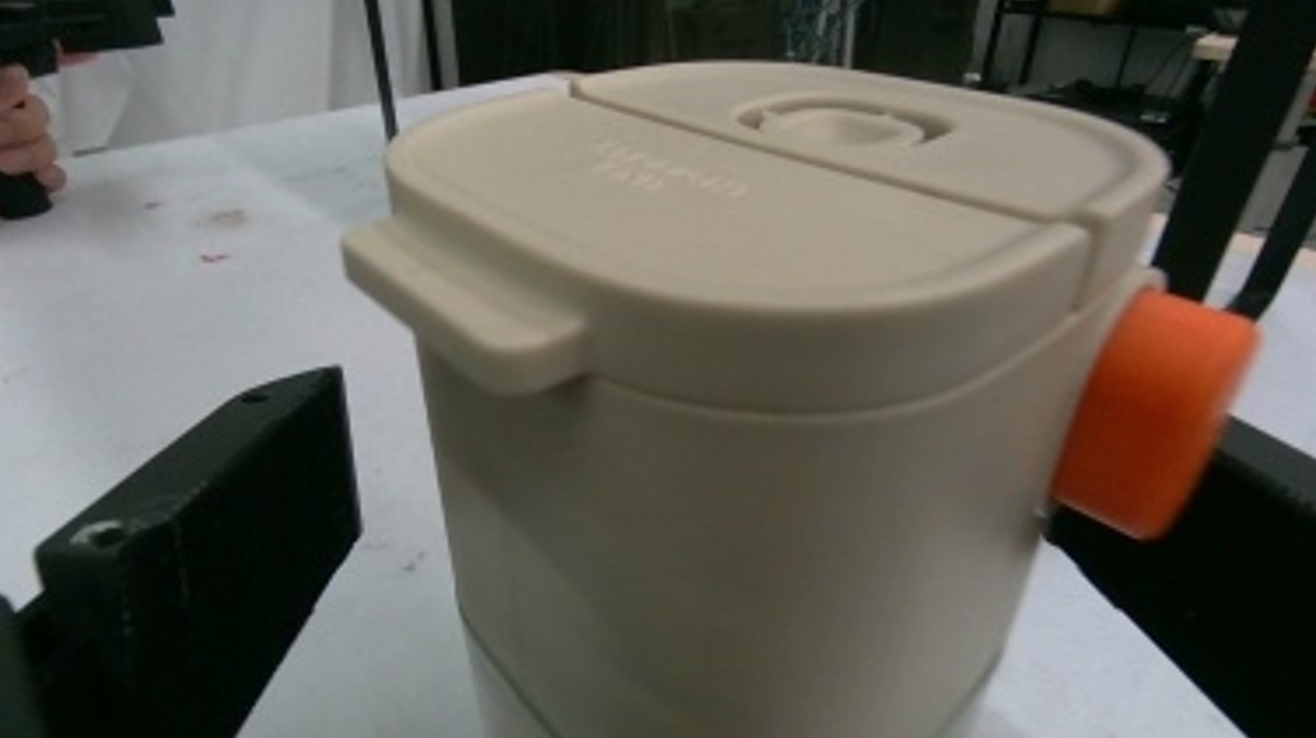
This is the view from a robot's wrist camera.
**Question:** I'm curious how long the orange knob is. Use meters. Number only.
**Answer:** 0.017

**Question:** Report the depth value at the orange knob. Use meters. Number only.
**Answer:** 0.052

